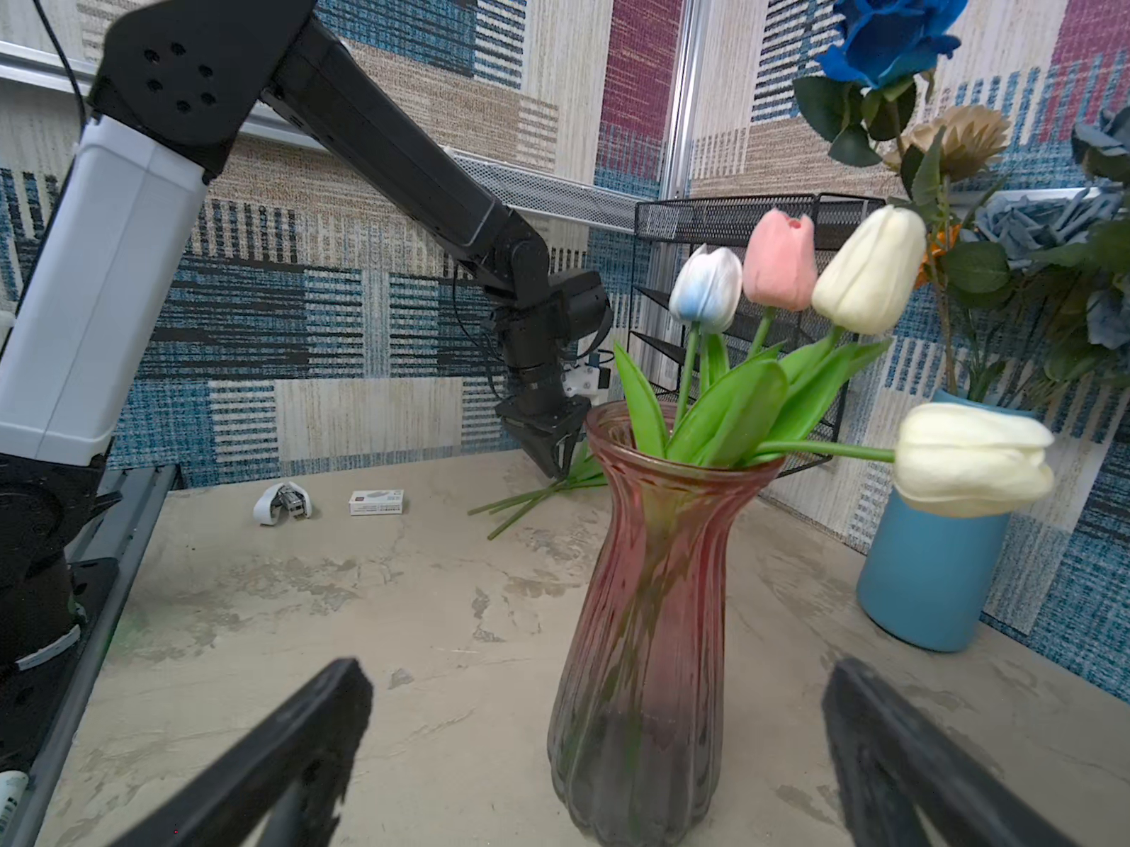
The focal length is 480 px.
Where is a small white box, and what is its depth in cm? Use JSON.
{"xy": [370, 500], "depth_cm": 56.3}
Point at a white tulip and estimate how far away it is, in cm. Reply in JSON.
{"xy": [970, 467], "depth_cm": 15.4}
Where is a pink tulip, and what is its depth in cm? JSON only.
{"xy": [781, 267], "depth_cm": 23.0}
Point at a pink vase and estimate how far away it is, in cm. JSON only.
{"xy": [635, 733], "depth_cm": 24.6}
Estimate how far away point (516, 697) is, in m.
0.35
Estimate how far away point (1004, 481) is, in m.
0.15
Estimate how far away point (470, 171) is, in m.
0.68
